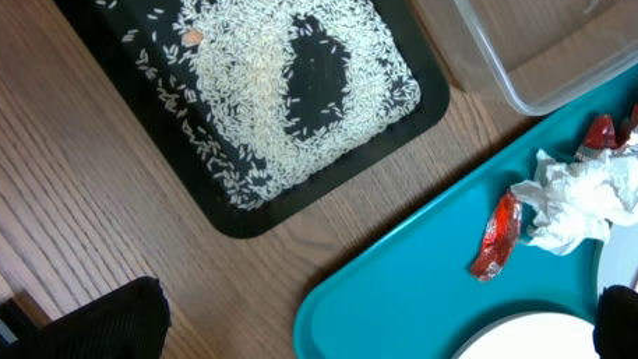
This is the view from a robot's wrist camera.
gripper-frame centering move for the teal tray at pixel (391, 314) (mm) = right: 8 and down: 217
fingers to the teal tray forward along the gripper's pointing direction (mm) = 199
